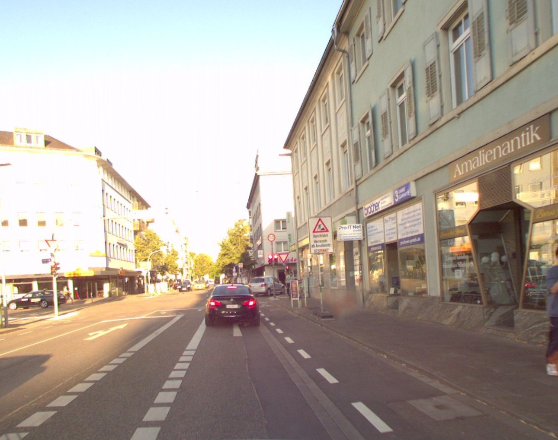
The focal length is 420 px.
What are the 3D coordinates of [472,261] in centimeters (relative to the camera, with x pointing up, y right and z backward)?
(-111, 492, -1117)

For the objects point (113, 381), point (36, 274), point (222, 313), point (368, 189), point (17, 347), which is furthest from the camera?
point (36, 274)

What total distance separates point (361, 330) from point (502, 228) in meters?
3.85

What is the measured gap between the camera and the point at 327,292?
22581 millimetres

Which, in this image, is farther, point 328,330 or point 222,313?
point 222,313

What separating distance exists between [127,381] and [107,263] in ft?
152

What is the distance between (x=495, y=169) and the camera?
8883 millimetres

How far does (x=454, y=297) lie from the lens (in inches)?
416

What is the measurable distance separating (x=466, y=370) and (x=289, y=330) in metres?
6.76

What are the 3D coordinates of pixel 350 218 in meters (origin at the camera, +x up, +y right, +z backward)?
(0.01, 2.82, -17.24)

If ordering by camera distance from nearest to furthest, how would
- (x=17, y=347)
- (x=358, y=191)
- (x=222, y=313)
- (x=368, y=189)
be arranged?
(x=17, y=347) < (x=222, y=313) < (x=368, y=189) < (x=358, y=191)

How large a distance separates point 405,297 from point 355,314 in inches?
82.5

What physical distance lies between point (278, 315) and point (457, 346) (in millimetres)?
10059

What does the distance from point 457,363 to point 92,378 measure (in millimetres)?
5715

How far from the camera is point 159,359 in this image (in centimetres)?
800

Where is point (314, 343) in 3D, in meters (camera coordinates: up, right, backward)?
(-2.84, 0.83, -9.59)

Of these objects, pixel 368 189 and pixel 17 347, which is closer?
pixel 17 347

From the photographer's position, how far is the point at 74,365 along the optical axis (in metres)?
7.36

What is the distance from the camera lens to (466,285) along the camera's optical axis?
11.0 m

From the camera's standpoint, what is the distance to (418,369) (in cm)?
617

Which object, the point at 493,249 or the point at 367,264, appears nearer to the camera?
the point at 493,249

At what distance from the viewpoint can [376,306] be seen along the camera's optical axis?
15088 millimetres

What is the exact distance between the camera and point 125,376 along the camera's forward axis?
642 cm
